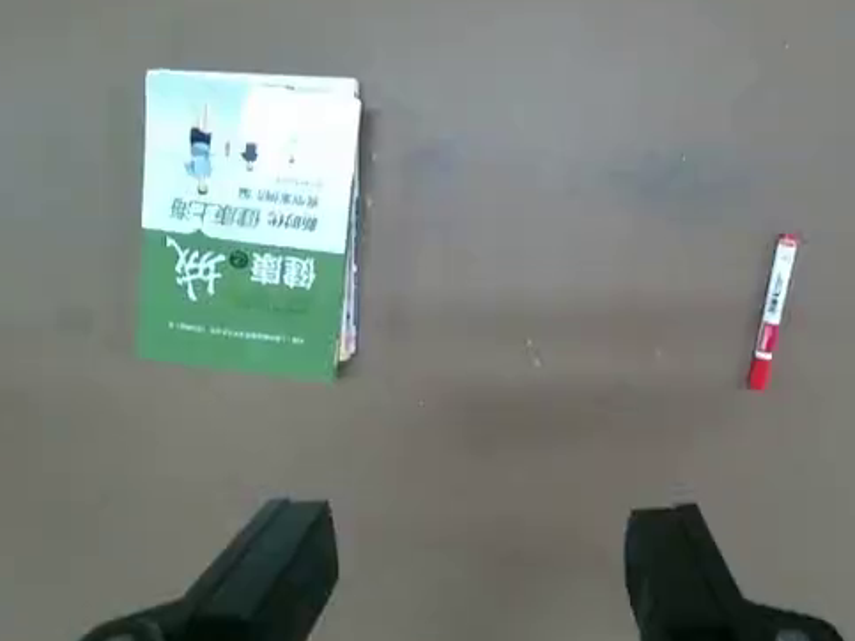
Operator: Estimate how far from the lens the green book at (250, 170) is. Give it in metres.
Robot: The green book at (250, 170) sits about 0.560 m away.
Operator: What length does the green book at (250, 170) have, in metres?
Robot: About 0.248 m.
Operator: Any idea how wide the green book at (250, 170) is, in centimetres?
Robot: My estimate is 17.7 cm.
